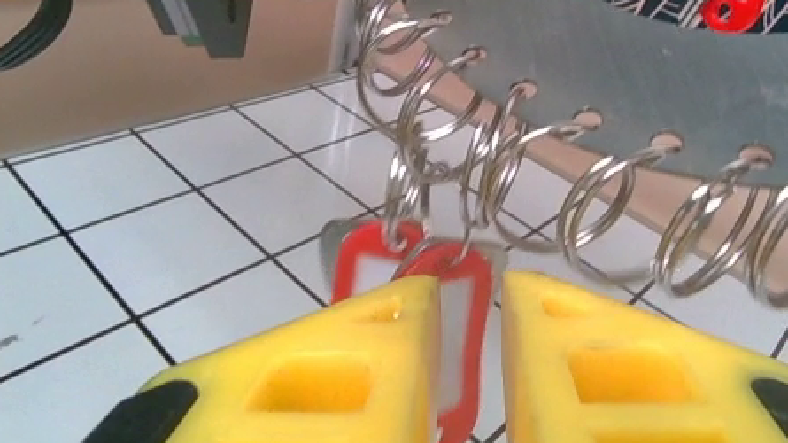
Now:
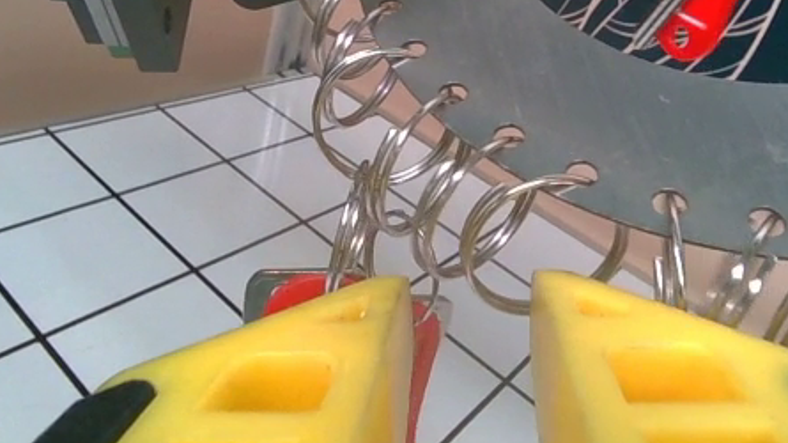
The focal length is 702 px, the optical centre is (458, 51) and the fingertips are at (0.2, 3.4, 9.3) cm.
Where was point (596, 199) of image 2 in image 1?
[599, 142]
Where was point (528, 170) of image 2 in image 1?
[540, 119]
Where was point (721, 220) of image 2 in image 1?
[713, 155]
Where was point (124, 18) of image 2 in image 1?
[194, 10]
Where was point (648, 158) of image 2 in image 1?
[650, 104]
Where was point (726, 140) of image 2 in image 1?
[723, 86]
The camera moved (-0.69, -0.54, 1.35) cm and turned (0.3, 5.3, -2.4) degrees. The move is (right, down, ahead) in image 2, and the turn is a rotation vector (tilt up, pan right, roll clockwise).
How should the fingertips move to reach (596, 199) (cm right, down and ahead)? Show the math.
In image 1: (599, 142)
Lens distortion: small
Without the rotation = (599, 142) rotated by (-0.3, -5.3, 2.4) degrees = (529, 149)
Shift in x = 529 - 596 = -67 px
Pixels from centre = 529 - 458 = 71 px
Depth = (focal length × move right - pixels from centre × move ahead) / shift = (702 × (-0.69) - 71 × 1.35) / (-67) = (-484.38 - 95.85) / (-67) = -580.23 / (-67) = 8.7 cm
Right of the camera = (x - centre x) × depth / focal length = (596 - 458) × 8.7 / 702 = 1.7 cm
Down from the camera = (y - centre y) × depth / focal length = (199 - 51) × 8.7 / 702 = 1.8 cm
From the fingertips = (right, down, depth) - fingertips = (1.7, 1.8, 8.7) - (0.2, 3.4, 9.3) = (1.5, -1.6, -0.6) cm
Would the fingertips close on that exact spot? maybe
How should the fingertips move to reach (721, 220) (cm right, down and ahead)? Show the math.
In image 1: (713, 155)
Lens distortion: small
Without the rotation = (713, 155) rotated by (-0.3, -5.3, 2.4) degrees = (637, 165)
Shift in x = 637 - 721 = -84 px
Pixels from centre = 637 - 458 = 179 px
Depth = (focal length × move right - pixels from centre × move ahead) / shift = (702 × (-0.69) - 179 × 1.35) / (-84) = (-484.38 - 241.65) / (-84) = -726.03 / (-84) = 8.6 cm
Right of the camera = (x - centre x) × depth / focal length = (721 - 458) × 8.6 / 702 = 3.2 cm
Down from the camera = (y - centre y) × depth / focal length = (220 - 51) × 8.6 / 702 = 2.1 cm
From the fingertips = (right, down, depth) - fingertips = (3.2, 2.1, 8.6) - (0.2, 3.4, 9.3) = (3.0, -1.3, -0.7) cm
Would the fingertips close on that exact spot? maybe
